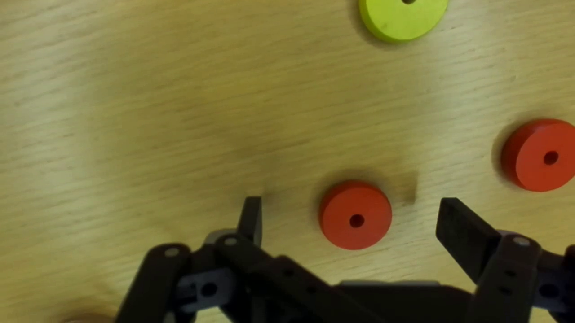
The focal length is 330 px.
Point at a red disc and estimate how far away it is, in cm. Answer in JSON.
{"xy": [537, 155], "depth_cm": 16.2}
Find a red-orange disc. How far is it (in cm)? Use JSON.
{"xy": [356, 207], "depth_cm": 16.4}
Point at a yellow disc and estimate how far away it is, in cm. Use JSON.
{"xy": [400, 20], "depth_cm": 13.8}
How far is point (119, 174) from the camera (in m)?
0.160
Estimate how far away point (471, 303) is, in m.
0.078
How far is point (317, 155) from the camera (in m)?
0.164
